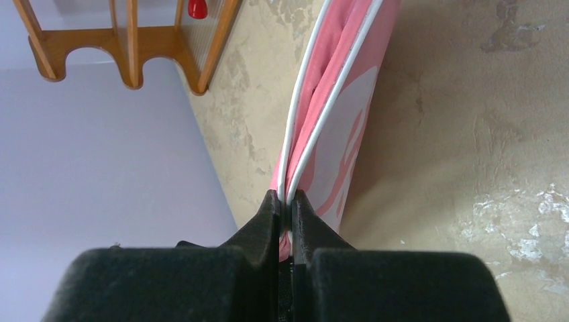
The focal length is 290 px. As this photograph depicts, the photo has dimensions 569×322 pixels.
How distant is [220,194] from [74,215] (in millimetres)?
364

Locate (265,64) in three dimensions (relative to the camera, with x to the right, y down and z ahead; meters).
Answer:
(-0.040, -0.162, 0.466)

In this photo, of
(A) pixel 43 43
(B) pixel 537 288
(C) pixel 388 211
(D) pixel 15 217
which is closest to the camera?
(B) pixel 537 288

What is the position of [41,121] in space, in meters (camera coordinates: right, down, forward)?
(-0.616, -0.110, 0.714)

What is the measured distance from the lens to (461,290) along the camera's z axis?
1.22 inches

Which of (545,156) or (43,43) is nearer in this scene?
(545,156)

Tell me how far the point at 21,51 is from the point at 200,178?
0.502 meters

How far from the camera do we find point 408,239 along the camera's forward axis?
33.1cm

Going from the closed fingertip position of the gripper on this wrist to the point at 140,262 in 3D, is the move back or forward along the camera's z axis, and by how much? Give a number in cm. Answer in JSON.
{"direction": "back", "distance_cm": 11.7}

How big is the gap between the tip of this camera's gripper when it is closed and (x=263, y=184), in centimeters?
46.1

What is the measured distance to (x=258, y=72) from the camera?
49.1 cm

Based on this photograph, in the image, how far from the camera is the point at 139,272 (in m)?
0.032

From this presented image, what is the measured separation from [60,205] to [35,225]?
6.2 centimetres

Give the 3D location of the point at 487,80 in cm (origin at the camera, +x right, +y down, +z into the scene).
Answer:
(15.1, -6.5, 22.0)

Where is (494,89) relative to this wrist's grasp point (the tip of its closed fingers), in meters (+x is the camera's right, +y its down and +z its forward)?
(0.156, -0.073, 0.068)

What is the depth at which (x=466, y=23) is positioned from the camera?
0.721ft

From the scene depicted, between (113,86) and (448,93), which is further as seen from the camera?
(113,86)

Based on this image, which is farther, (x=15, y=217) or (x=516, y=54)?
(x=15, y=217)

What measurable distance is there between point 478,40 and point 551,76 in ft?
0.177

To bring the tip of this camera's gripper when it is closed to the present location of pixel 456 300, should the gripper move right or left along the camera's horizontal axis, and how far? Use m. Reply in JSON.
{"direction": "right", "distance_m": 0.019}

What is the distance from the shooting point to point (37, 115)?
713 millimetres

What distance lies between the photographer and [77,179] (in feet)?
2.365

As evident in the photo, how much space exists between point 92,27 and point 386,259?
0.792m

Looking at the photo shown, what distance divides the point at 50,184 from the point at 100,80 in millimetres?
303

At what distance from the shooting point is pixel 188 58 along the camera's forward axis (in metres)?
0.694

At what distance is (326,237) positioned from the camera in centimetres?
8.6

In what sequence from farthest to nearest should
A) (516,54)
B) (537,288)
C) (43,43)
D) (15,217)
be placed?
1. (15,217)
2. (43,43)
3. (537,288)
4. (516,54)
